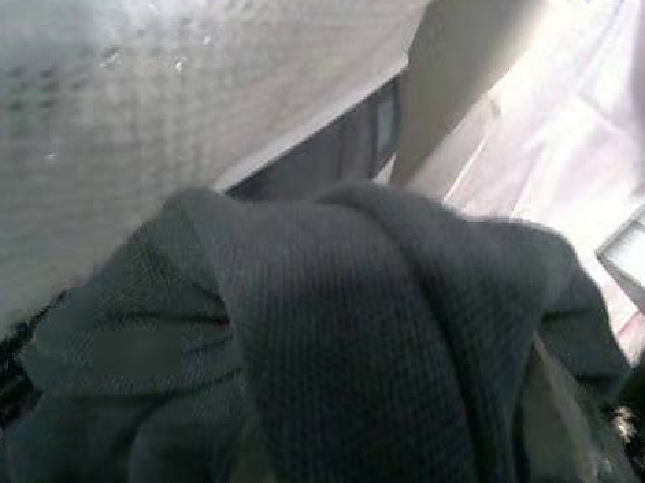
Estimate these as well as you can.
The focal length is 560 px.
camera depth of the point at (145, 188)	19.7 cm
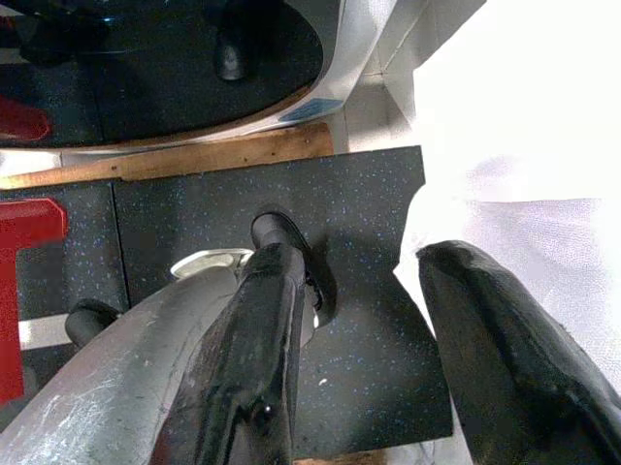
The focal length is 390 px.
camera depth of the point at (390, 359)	63.9 cm
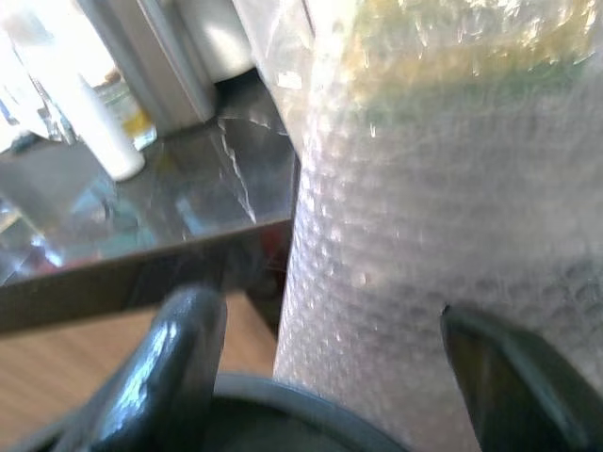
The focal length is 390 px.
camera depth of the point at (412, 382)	16.0 cm
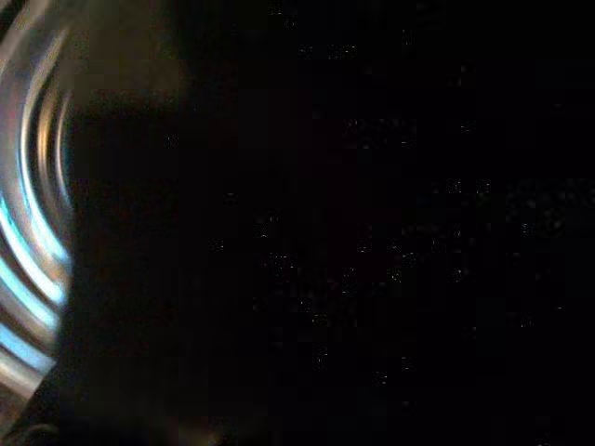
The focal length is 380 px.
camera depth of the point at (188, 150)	8.1 cm
